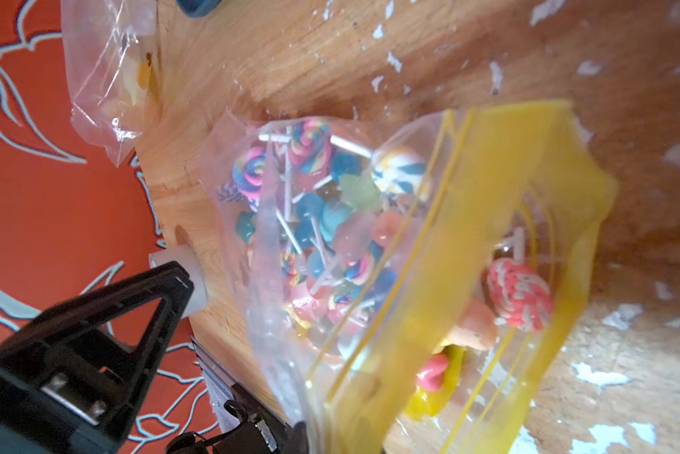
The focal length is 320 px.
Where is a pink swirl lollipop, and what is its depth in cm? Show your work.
Position in the image: (519, 293)
Edge pixels: (499, 315), (536, 274)
Apparent span = √((536 − 499)² + (315 − 274)²) = 55 px
Actual span ≈ 1.7 cm
Distance = focal length × actual span ÷ apparent span = 320 × 1.7 ÷ 55 = 9.9 cm
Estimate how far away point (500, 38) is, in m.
0.098
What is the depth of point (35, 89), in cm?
47.6
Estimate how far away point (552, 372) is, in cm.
11.5
